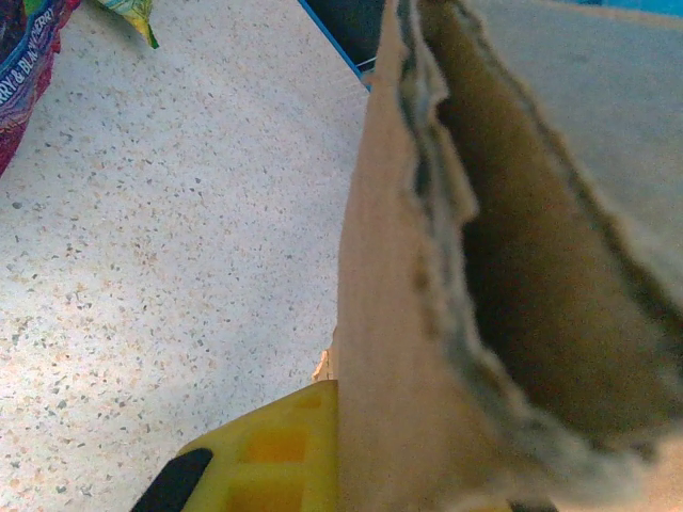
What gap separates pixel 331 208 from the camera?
43.6 centimetres

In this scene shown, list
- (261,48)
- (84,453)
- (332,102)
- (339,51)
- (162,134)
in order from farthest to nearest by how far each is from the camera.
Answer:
(339,51), (332,102), (261,48), (162,134), (84,453)

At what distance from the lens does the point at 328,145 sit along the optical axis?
0.453m

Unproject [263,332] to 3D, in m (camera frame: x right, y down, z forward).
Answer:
(-0.059, 0.058, 0.311)

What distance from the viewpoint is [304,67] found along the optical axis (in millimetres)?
429

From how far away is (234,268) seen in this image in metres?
0.294

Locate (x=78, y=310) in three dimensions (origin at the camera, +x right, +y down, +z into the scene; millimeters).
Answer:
(-125, 26, 195)

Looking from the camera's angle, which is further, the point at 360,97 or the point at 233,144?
the point at 360,97

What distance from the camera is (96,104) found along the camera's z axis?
8.58 inches

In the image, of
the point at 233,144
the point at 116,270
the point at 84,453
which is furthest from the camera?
the point at 233,144

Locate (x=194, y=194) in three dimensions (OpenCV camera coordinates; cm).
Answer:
(-9.6, -4.0, 27.0)

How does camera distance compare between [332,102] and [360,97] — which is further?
[360,97]

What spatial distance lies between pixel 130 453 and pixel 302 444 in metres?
0.182

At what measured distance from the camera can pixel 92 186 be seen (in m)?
0.209

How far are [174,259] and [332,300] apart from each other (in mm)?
189

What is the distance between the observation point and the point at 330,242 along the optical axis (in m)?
0.424

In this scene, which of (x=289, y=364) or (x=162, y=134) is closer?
(x=162, y=134)

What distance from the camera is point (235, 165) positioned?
1.018 feet

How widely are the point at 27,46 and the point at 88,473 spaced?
0.605 feet

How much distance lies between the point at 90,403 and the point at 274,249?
0.576 feet

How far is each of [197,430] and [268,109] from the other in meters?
0.259

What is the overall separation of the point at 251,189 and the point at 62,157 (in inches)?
5.53

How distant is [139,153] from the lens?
0.237 metres
